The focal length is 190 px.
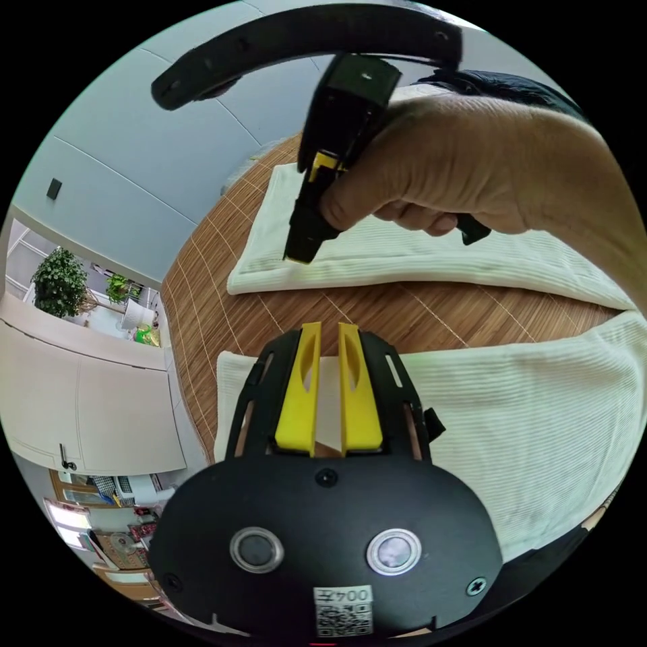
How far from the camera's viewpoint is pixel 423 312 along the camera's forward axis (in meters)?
0.159

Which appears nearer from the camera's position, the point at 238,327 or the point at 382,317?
the point at 382,317

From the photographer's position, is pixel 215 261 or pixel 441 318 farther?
pixel 215 261

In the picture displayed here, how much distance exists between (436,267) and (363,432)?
0.514ft

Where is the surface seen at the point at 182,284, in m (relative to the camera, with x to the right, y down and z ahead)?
(-0.328, -0.099, 0.351)

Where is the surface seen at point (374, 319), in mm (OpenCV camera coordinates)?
(44, -9, 177)

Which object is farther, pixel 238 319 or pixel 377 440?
pixel 238 319

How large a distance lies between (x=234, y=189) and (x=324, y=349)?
43.4 cm

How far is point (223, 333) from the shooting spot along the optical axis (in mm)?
262

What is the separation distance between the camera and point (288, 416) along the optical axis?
69 mm

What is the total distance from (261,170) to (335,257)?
1.115ft

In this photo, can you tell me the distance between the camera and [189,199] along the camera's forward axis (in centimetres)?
67.1

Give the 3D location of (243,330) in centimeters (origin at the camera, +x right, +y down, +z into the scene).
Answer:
(-11.5, 0.3, 24.6)

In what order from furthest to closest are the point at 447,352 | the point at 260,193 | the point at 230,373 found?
the point at 260,193, the point at 230,373, the point at 447,352

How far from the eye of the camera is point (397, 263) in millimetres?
171

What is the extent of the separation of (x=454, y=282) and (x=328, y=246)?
0.143 meters

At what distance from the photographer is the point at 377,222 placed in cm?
19.3

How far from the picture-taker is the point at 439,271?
15.2 centimetres

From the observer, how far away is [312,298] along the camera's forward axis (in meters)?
0.210

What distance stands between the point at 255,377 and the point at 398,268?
0.155 meters

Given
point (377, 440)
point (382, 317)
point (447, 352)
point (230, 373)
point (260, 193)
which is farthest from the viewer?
point (260, 193)

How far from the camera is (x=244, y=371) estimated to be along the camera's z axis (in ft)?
0.717

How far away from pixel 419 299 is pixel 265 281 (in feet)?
0.601
